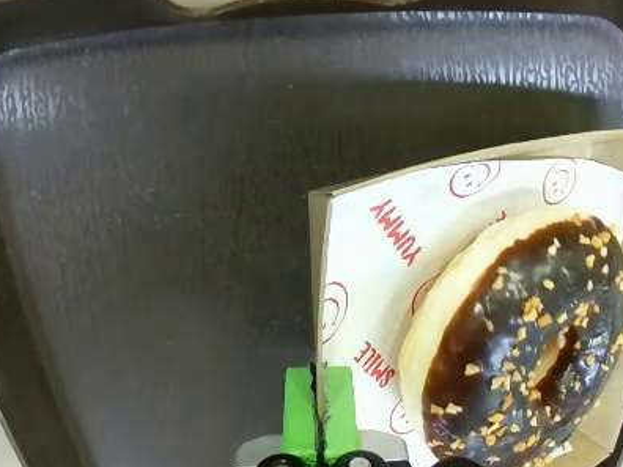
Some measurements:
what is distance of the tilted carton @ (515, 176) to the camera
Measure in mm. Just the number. 145
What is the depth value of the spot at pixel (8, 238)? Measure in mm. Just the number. 207
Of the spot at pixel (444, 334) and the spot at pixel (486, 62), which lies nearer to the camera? spot at pixel (444, 334)
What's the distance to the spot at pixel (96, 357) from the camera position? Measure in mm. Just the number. 230
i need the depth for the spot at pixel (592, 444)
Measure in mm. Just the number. 198
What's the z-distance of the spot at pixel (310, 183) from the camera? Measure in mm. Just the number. 200
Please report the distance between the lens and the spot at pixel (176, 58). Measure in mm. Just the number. 183
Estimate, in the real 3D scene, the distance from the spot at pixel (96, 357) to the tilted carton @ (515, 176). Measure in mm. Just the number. 183
